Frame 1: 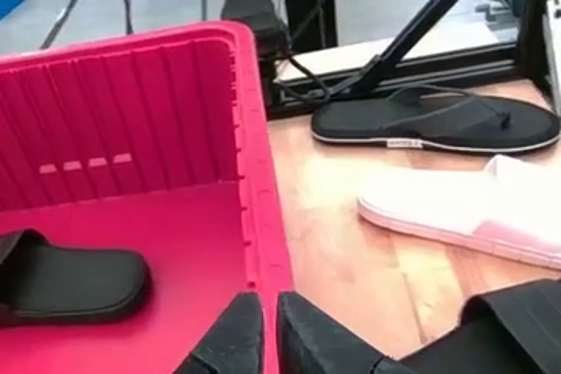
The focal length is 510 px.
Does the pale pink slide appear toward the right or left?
Right.
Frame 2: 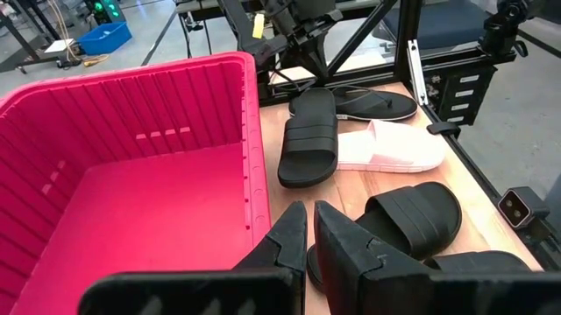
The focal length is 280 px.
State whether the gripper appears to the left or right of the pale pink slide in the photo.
Left.
